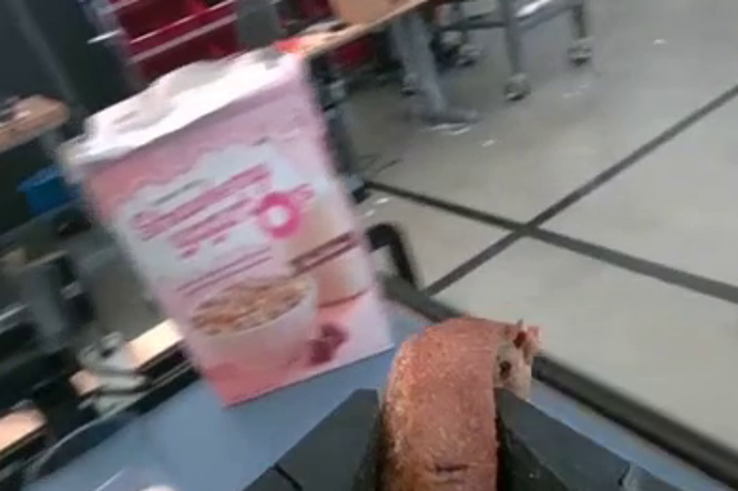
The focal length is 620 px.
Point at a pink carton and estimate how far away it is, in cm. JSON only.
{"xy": [215, 192], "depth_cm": 51.7}
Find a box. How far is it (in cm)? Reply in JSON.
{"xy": [357, 6], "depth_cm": 300.9}
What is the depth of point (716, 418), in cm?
141.3
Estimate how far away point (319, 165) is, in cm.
52.2
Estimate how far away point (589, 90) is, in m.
3.337
